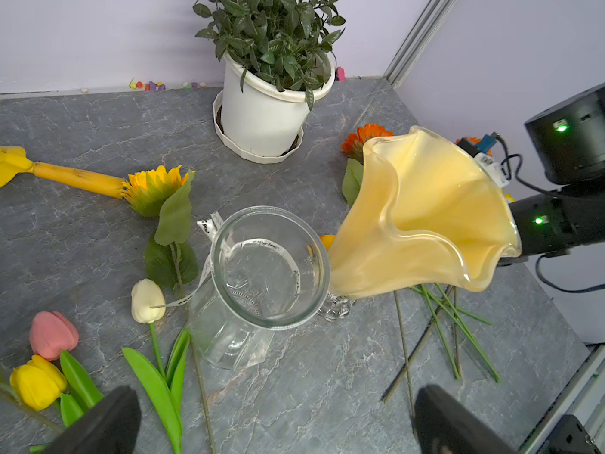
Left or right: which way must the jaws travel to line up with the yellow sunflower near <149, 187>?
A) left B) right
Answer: A
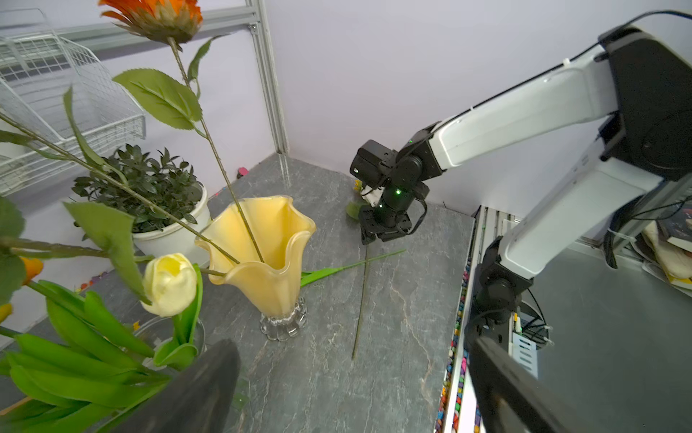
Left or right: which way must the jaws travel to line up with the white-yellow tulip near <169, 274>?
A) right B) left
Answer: B
